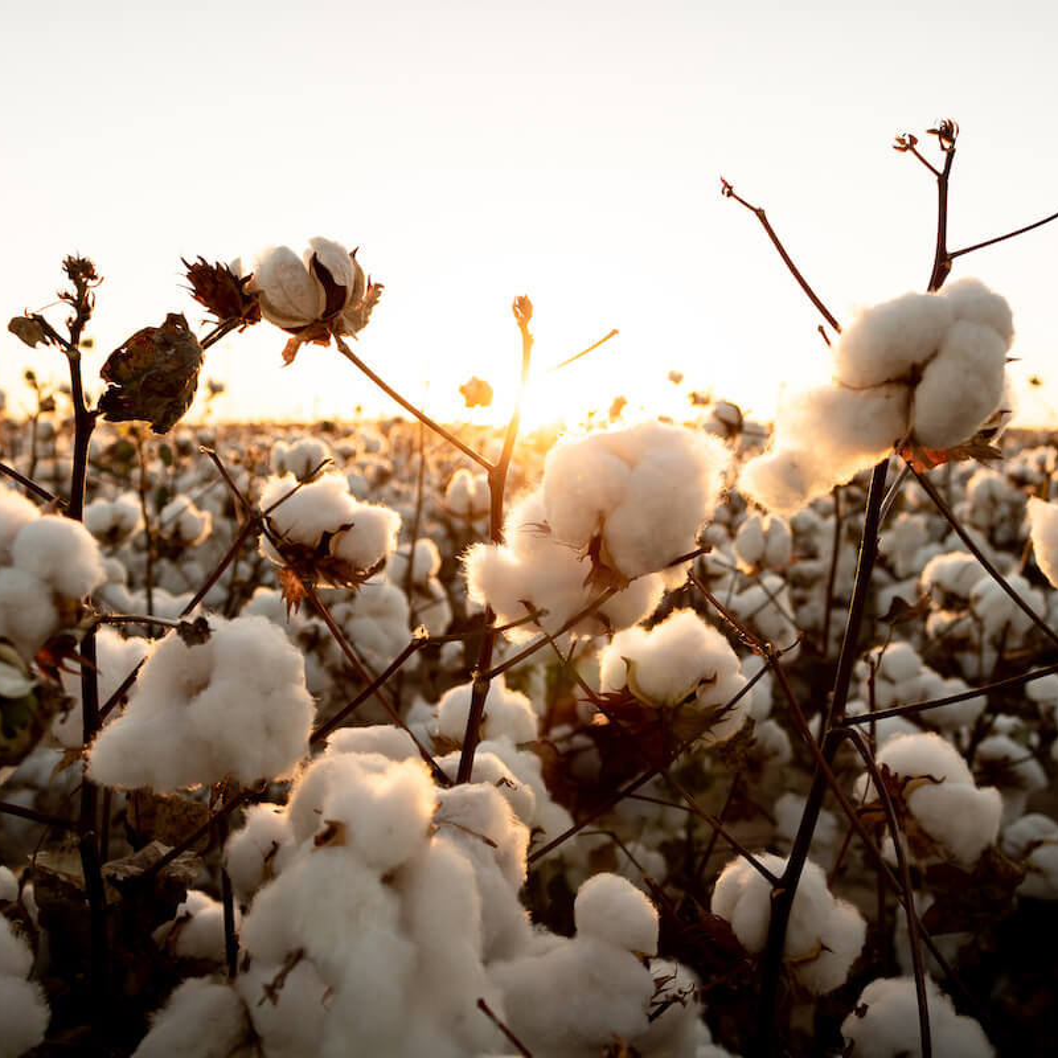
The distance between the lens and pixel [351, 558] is 58.4cm.
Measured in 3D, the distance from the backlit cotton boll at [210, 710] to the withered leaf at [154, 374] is 17.4cm.
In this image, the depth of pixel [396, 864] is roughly 37.4cm.
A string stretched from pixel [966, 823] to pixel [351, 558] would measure 38.5cm.
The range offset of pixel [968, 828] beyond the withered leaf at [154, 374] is 14.2cm.
